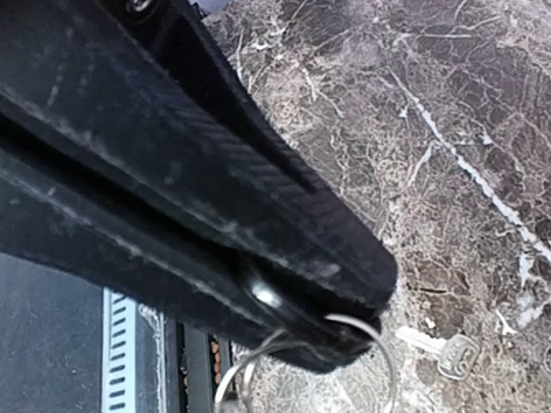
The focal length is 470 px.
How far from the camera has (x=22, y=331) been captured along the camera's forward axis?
44.2 centimetres

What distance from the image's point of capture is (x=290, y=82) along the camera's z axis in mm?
430

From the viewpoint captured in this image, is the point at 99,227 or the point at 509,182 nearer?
the point at 99,227

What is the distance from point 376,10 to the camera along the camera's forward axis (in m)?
0.42

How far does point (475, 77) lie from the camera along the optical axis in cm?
33.2

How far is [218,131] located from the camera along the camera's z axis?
0.05 metres

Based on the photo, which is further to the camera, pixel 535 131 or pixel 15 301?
pixel 15 301

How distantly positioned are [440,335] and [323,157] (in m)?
0.17

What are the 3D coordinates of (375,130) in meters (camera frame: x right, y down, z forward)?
(0.078, -0.058, 0.355)

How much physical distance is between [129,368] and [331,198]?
0.34 metres

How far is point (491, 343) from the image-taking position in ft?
0.79

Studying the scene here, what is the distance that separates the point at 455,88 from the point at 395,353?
201 millimetres

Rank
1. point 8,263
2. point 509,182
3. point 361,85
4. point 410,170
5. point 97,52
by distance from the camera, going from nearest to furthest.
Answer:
point 97,52
point 509,182
point 410,170
point 361,85
point 8,263

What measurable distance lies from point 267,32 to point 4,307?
441mm

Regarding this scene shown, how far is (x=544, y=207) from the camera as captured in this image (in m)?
0.26

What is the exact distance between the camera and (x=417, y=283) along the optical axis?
0.28 meters

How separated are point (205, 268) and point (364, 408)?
243mm

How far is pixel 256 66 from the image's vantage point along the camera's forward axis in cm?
47.0

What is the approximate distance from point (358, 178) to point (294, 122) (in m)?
0.09

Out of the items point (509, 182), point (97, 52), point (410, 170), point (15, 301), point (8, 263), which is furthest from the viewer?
point (8, 263)

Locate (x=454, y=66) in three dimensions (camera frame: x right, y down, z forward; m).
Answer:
(0.145, -0.110, 0.346)

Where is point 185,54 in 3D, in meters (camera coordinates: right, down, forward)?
(-0.016, -0.028, 0.081)

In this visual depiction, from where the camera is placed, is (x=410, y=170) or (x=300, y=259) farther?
(x=410, y=170)
